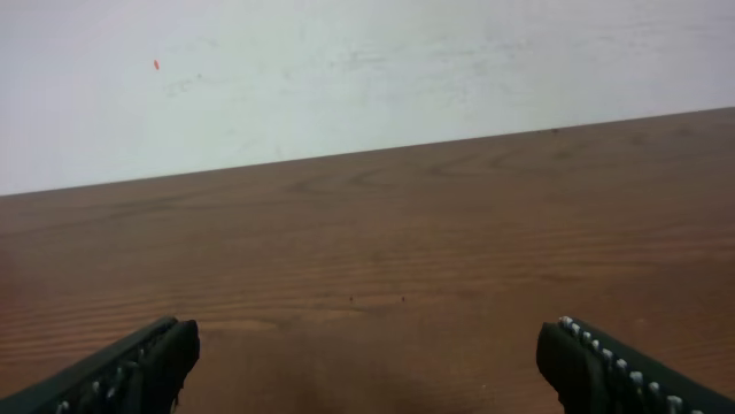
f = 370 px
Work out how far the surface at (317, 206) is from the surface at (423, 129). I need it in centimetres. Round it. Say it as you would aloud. Twenty-four centimetres.
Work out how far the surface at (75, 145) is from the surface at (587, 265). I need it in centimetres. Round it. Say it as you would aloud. Sixty-nine centimetres.
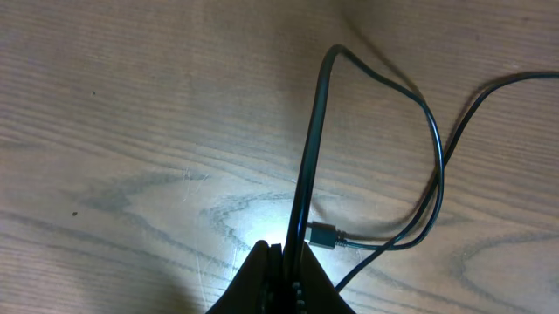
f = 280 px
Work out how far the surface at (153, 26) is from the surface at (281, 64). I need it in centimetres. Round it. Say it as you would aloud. Eleven centimetres.
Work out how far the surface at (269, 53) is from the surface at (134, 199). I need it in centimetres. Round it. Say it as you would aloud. Sixteen centimetres.
